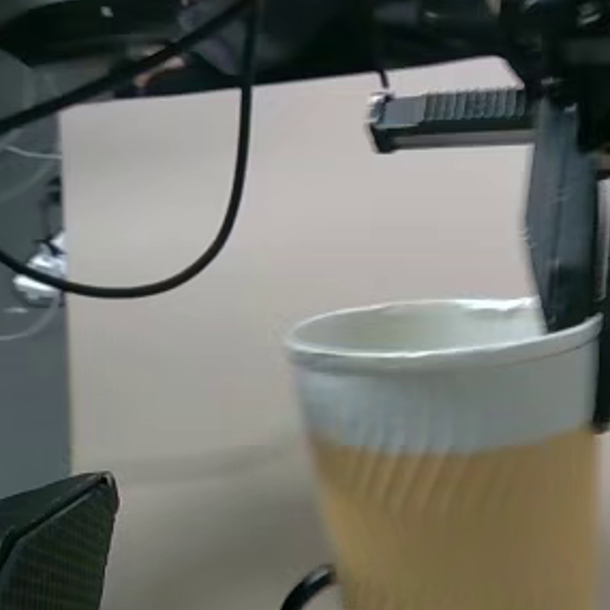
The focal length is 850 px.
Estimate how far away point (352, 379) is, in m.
0.17
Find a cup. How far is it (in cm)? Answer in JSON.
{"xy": [448, 409], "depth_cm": 16.5}
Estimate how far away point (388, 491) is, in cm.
17.7
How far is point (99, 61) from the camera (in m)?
0.28
